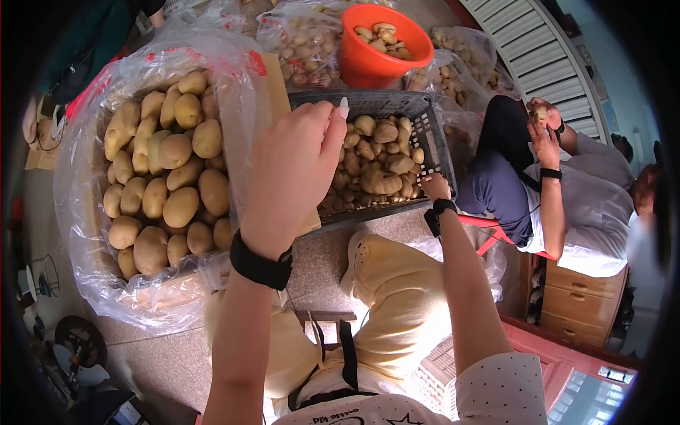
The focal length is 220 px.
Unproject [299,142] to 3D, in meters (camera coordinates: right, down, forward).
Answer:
(-0.030, -0.063, 0.158)

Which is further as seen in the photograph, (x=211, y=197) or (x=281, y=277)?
(x=211, y=197)

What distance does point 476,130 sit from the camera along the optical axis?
804 millimetres

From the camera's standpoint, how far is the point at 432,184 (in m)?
0.46

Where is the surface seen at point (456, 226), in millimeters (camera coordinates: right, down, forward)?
(210, 5, 351)

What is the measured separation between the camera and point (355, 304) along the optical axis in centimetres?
80.4

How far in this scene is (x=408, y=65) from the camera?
54.4cm

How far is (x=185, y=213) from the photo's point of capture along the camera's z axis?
25.4cm

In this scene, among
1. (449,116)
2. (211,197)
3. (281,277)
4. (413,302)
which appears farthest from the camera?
(449,116)

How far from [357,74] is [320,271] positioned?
2.483ft

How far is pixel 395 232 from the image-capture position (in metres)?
0.83

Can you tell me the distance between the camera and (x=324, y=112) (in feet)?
0.57

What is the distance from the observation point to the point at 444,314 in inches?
12.78

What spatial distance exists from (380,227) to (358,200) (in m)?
0.17

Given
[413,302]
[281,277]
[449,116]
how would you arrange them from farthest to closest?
[449,116] → [413,302] → [281,277]

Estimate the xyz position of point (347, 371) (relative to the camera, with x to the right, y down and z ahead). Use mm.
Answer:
(17, 303, 373)

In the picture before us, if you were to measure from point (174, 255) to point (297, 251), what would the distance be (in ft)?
1.64

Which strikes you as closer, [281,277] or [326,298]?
[281,277]

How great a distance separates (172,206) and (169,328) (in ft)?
0.74

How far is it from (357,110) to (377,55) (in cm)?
20.3

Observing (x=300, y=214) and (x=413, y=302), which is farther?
(x=413, y=302)

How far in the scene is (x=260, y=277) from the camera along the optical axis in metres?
0.16

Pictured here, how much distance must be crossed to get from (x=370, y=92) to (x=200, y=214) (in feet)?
1.61
